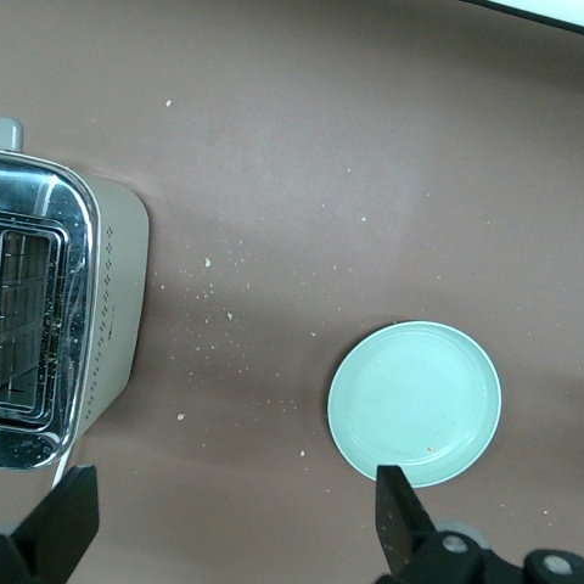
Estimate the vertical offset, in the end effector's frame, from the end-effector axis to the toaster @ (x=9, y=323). up: 2.3 centimetres
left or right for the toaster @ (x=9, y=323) left
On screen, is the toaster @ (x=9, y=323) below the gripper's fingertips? no
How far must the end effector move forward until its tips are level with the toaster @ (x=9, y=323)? approximately 21.1 centimetres
